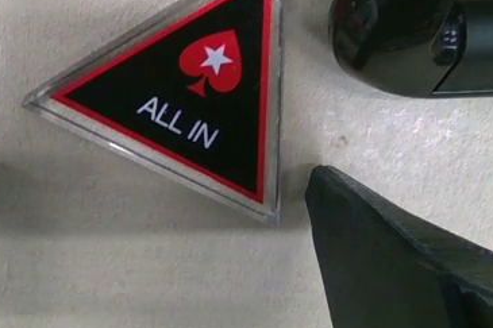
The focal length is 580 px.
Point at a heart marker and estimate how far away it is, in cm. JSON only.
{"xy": [172, 96], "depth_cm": 14.1}
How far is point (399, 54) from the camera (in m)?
0.118
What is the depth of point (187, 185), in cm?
15.0
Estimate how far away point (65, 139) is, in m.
0.149
